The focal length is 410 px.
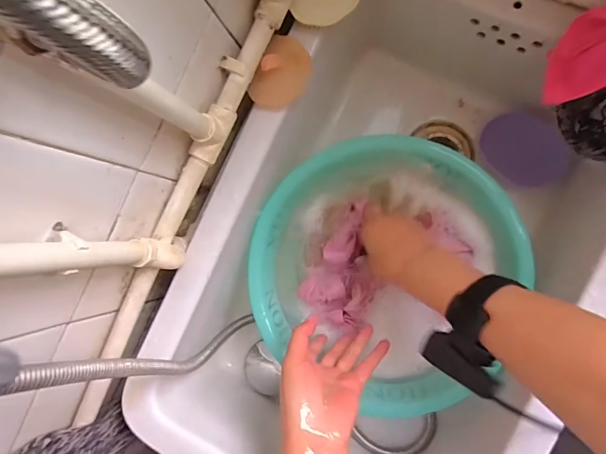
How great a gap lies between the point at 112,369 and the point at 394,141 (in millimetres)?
367

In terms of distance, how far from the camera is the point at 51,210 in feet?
0.964

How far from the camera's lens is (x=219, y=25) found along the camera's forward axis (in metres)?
0.372

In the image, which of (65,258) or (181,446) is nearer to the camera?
(65,258)

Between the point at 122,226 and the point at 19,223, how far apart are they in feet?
0.342

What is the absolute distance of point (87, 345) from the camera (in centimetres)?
41.0

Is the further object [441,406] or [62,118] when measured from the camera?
[441,406]

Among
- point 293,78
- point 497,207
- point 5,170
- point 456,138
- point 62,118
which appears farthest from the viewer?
point 456,138

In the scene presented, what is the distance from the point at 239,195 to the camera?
439mm

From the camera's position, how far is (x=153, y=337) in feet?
1.465

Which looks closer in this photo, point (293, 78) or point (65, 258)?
point (65, 258)

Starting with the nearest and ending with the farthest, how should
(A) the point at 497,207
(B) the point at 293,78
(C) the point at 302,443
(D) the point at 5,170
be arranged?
(D) the point at 5,170
(C) the point at 302,443
(B) the point at 293,78
(A) the point at 497,207

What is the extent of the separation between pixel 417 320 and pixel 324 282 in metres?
0.129

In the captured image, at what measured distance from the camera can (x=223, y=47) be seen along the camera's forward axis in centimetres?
39.4

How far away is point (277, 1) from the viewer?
1.307 feet

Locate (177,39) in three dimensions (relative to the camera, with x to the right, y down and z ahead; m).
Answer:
(-0.101, -0.151, 0.328)

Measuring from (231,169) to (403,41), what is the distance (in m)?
0.300

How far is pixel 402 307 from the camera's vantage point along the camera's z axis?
0.510 meters

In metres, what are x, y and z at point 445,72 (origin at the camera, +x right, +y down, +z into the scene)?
(0.191, -0.207, 0.549)

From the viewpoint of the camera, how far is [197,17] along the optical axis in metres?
0.339

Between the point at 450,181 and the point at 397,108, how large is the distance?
166 mm

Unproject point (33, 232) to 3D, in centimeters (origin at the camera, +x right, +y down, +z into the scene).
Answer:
(-18.9, 0.4, 28.8)

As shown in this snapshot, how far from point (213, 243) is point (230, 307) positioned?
16.2cm
